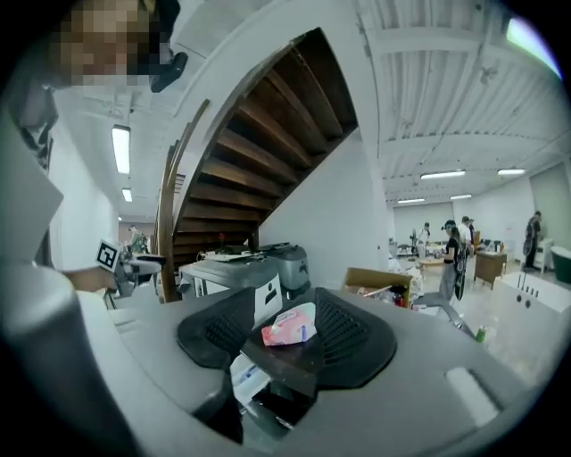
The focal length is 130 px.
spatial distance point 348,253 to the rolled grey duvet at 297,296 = no rolled grey duvet in view
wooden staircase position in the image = 260,153
